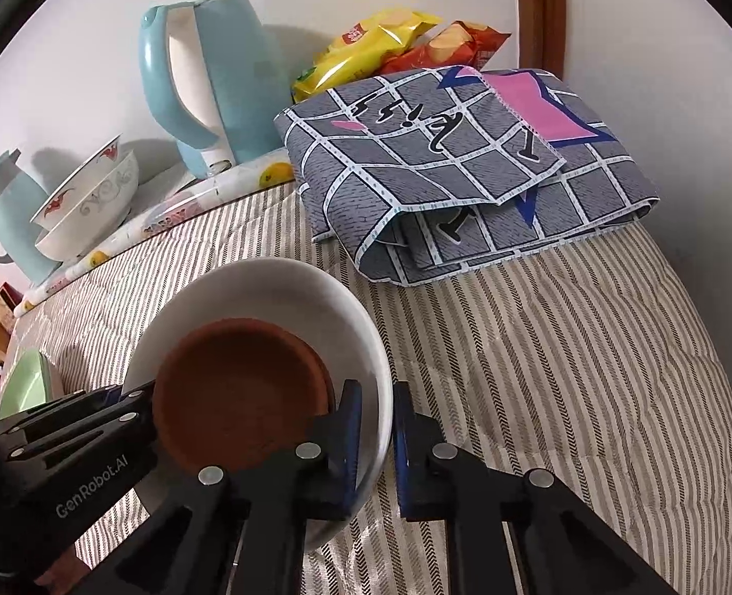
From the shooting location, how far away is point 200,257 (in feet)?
0.787

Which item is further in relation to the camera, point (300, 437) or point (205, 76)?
point (205, 76)

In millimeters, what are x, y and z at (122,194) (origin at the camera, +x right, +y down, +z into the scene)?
(-303, -131, 289)

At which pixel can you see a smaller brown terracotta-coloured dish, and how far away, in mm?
(240,391), 122 mm

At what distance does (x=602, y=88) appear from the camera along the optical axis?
9.92 inches

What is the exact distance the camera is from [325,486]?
0.067 meters

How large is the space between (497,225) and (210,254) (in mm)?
220

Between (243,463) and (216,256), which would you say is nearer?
(243,463)

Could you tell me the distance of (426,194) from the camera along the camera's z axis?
15.0cm

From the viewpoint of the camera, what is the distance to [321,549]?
0.110 metres

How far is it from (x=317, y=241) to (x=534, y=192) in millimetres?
156

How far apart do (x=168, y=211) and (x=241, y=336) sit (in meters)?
0.222

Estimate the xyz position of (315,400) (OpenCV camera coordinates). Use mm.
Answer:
(-19, 39, 114)

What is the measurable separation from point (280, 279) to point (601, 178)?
8.93 inches

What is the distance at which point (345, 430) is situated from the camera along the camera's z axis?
85mm

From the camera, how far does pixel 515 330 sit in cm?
15.7

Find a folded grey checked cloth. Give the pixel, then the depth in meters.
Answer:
(472, 167), 0.190 meters

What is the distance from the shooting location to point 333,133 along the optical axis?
0.188 metres

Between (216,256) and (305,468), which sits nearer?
(305,468)
